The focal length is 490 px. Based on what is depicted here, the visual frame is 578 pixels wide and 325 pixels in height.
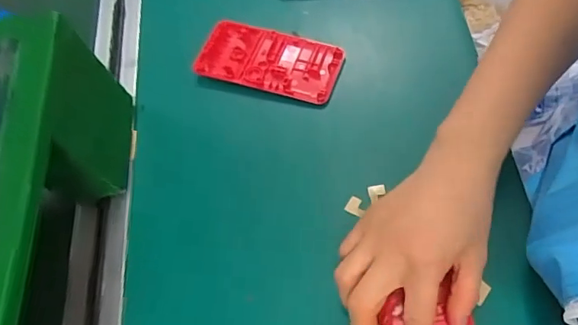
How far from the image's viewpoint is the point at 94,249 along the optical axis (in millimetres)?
410

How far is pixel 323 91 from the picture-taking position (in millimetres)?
421

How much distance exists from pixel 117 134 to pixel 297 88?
0.472 feet

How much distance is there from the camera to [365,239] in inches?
12.08

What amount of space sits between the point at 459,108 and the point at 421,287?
123 millimetres

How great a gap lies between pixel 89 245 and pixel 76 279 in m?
0.026

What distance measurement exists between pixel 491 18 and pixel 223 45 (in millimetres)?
449

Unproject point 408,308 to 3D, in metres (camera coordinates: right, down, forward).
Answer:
(0.073, 0.089, 0.287)

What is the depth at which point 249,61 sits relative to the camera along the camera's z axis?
44.9cm

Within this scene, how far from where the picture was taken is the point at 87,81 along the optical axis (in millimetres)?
388

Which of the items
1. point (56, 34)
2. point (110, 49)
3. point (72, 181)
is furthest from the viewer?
point (110, 49)

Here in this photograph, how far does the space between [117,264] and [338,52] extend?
245mm

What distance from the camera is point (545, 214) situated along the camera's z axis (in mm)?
276

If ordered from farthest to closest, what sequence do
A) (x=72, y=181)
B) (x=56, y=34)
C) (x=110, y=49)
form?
(x=110, y=49), (x=72, y=181), (x=56, y=34)

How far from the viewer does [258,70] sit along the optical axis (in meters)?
0.438

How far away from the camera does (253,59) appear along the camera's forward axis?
447mm

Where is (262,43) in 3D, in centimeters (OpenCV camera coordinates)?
(-2.0, -10.7, 45.1)

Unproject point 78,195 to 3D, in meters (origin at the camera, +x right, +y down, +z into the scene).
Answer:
(-0.153, 0.025, 0.406)

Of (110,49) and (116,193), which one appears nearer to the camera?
(116,193)

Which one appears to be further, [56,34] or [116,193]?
[116,193]

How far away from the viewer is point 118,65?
480mm

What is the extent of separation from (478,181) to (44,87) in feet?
0.911
